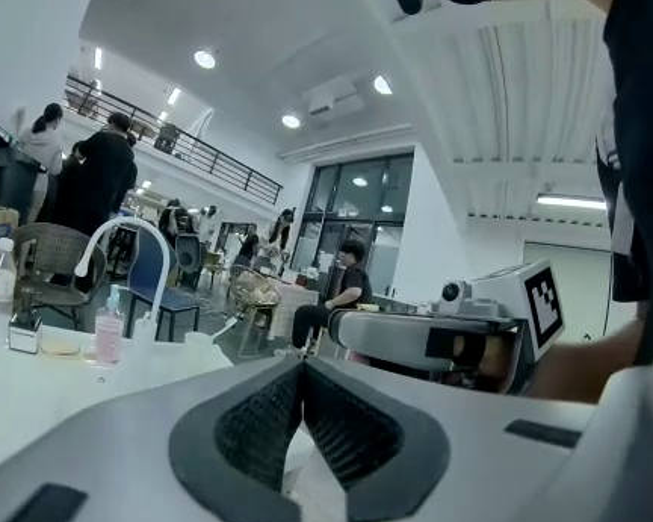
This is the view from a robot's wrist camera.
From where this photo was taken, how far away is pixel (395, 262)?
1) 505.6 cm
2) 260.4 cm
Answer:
1) 505.6 cm
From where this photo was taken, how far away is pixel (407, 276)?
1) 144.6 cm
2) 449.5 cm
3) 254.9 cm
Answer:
2) 449.5 cm
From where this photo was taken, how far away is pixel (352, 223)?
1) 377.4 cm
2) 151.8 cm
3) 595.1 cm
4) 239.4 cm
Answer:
3) 595.1 cm
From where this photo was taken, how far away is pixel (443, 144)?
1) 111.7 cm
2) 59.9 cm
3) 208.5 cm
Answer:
3) 208.5 cm
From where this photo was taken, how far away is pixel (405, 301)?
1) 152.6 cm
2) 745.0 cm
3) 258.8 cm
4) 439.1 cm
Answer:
4) 439.1 cm
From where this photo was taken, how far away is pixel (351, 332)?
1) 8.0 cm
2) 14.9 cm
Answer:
2) 14.9 cm
